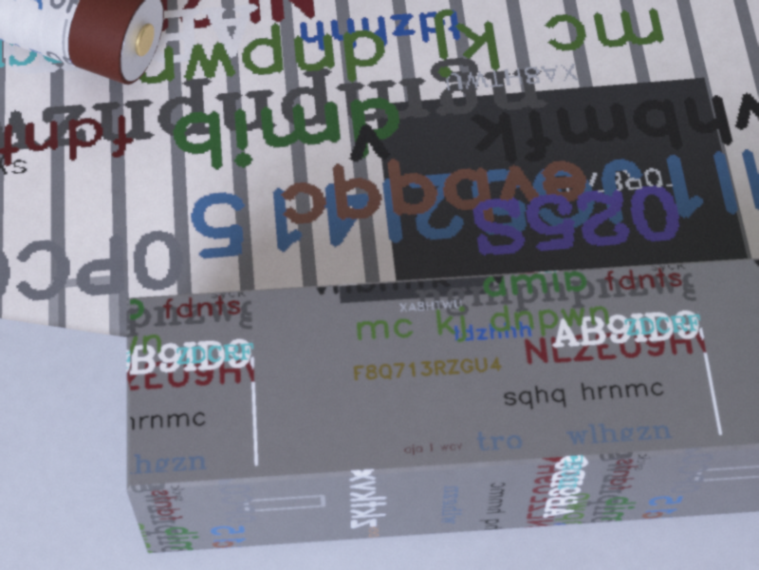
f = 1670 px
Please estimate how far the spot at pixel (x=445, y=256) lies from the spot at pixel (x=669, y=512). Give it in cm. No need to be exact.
9 centimeters.
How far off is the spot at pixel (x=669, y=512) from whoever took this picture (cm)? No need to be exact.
39 centimeters.
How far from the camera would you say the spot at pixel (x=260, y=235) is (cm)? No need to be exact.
43 centimeters.
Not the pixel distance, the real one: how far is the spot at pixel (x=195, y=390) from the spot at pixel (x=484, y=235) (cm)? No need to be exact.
10 centimeters.
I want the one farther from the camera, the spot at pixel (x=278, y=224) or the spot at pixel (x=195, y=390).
The spot at pixel (x=278, y=224).
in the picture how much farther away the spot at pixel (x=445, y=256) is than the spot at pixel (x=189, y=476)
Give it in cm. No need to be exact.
7 centimeters.
